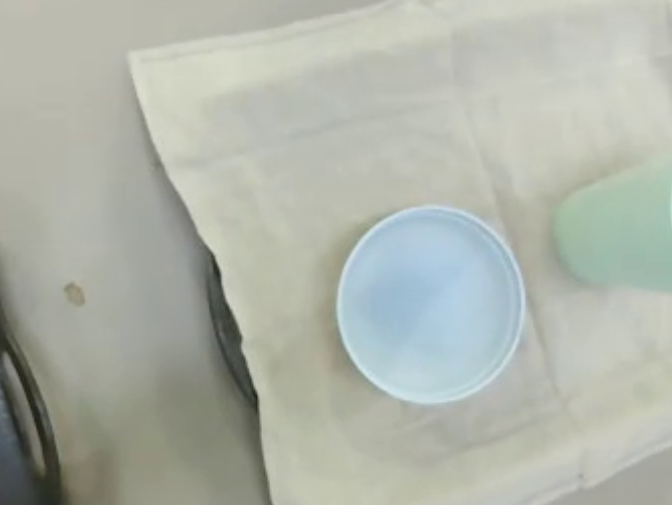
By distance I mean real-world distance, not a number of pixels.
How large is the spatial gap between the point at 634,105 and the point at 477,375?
25.6 centimetres

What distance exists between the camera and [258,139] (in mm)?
464

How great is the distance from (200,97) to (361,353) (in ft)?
0.626

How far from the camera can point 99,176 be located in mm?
445

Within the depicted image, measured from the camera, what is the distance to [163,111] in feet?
1.479

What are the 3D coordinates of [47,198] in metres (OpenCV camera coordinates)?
(-0.180, -0.037, 0.435)

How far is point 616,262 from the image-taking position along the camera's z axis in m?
0.415

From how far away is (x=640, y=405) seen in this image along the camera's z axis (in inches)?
19.34

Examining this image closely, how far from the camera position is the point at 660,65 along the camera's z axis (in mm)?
531

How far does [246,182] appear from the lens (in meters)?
0.460

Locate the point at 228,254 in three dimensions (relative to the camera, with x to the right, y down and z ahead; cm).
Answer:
(-6.6, 0.1, 45.0)

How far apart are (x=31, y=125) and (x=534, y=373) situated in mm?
372

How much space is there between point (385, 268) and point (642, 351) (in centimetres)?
20.9

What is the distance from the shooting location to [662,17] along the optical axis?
52.7 centimetres

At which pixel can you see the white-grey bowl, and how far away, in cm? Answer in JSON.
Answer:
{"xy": [431, 304], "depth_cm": 45.4}
